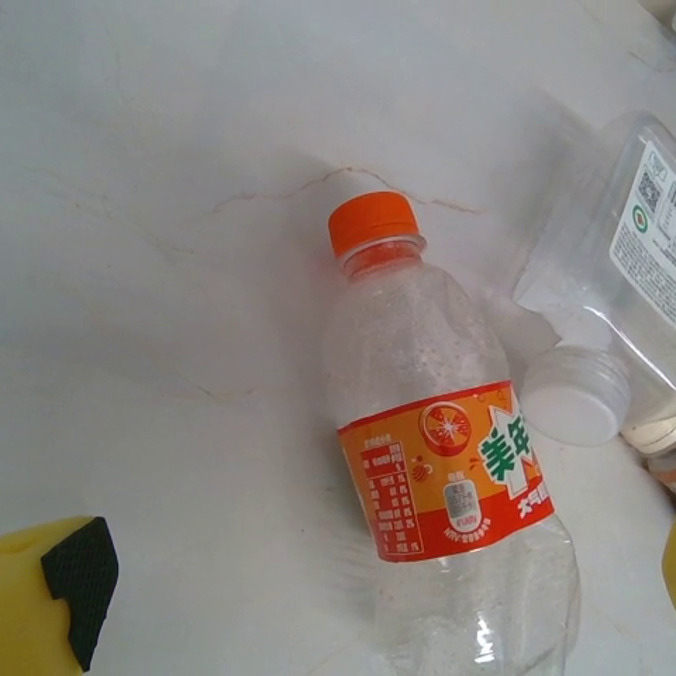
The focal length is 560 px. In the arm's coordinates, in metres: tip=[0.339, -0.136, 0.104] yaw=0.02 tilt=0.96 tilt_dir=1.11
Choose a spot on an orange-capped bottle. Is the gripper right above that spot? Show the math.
Orange-capped bottle: at (441, 465)
Where the gripper would land: (225, 546)
Offset right in the image ≈ 0.040 m
Offset up in the image ≈ 0.020 m
Image right, in the arm's axes = (cos(yaw), sin(yaw)) = (cos(0.02), sin(0.02)) = (1.000, 0.020)
Image up, in the arm's axes = (-sin(yaw), cos(yaw)) = (-0.020, 1.000)
Move = offset right × image right + offset up × image up = 0.040 × (1.000, 0.020) + 0.020 × (-0.020, 1.000) = (0.040, 0.021) m
Goal = tip + move = (0.339, -0.136) + (0.040, 0.021) = (0.379, -0.115) m
Distance to move = √(0.040² + 0.021²) = 0.045 m
Lined up (within 0.02 m)? 0.045 ≥ 0.02, so no
